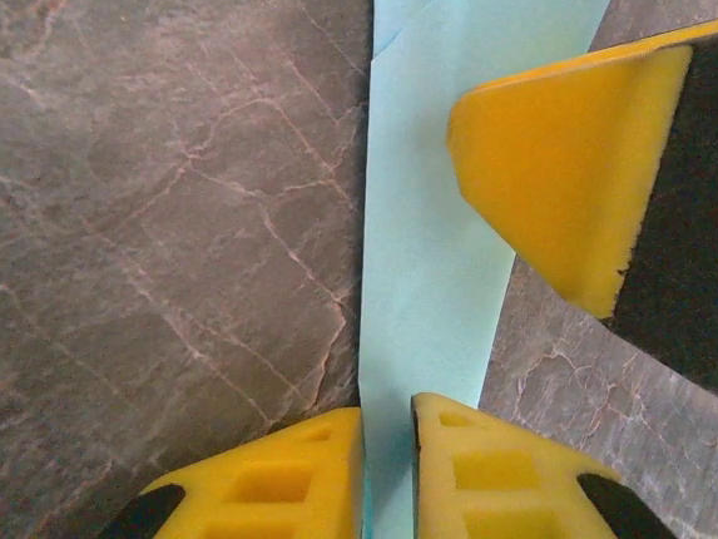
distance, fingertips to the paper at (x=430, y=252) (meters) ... 0.03
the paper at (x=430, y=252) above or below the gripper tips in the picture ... above
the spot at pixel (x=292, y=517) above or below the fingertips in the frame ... below
